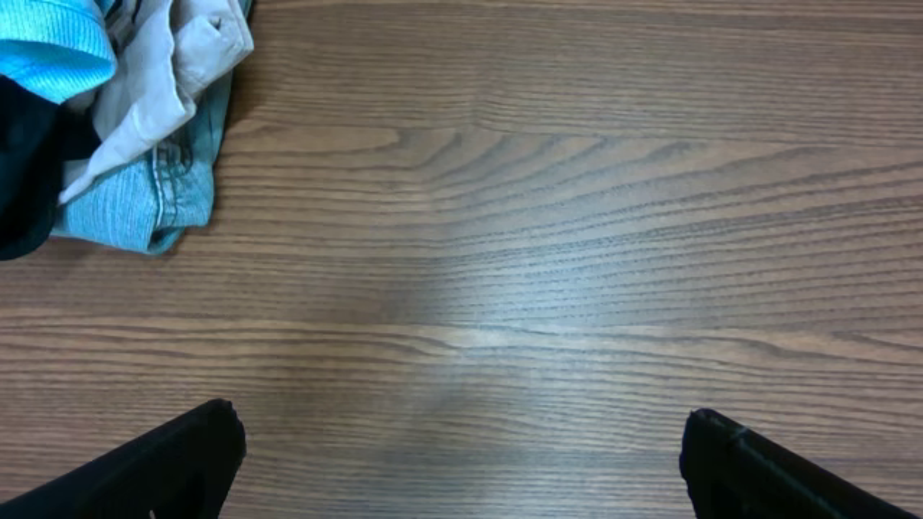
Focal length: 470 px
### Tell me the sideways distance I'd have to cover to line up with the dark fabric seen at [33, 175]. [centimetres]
Roughly 20.4 centimetres to the left.

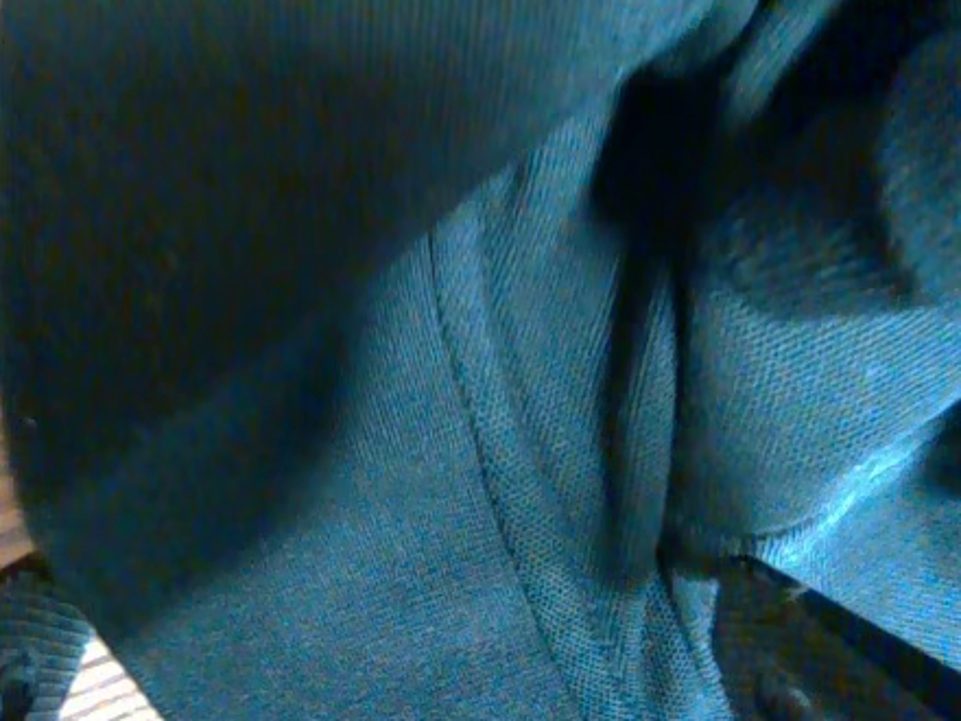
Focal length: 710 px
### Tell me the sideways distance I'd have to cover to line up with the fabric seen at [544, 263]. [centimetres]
Roughly 1.9 centimetres to the right.

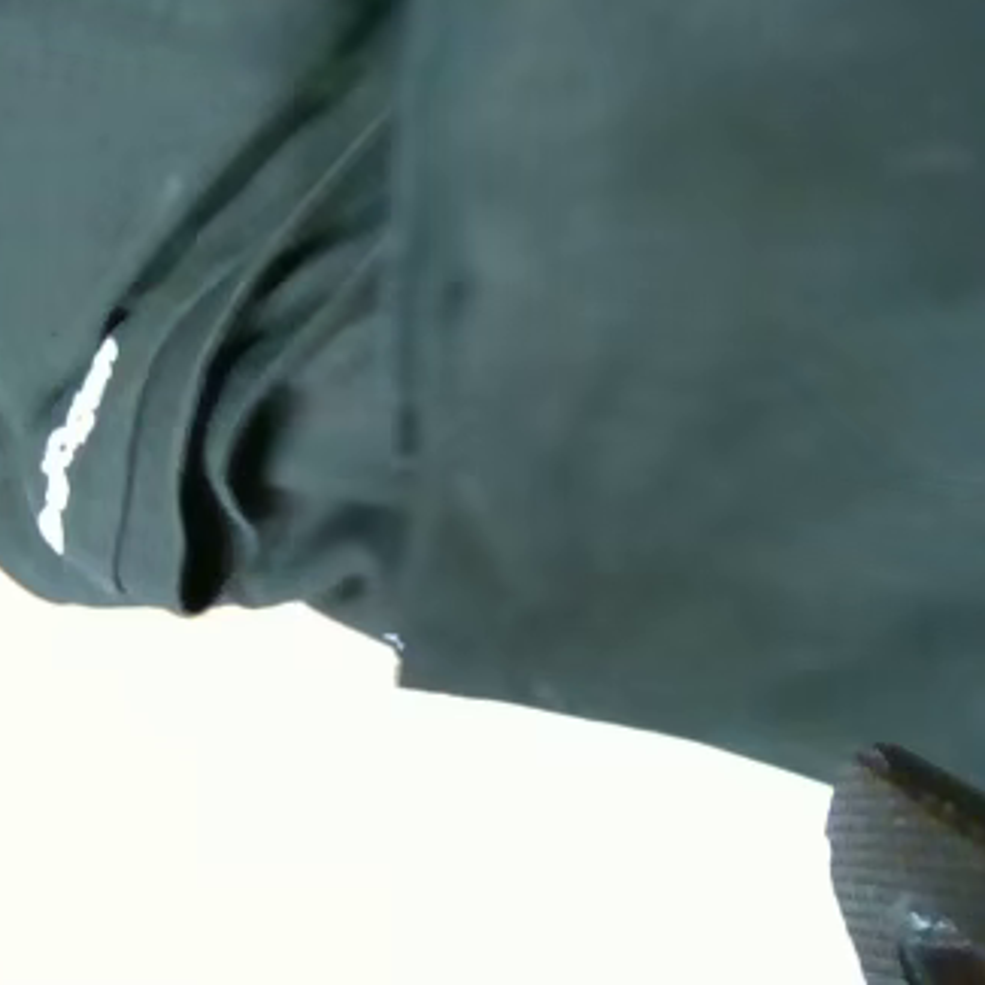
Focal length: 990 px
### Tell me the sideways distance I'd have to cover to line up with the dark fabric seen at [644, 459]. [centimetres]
Roughly 4.4 centimetres to the right.

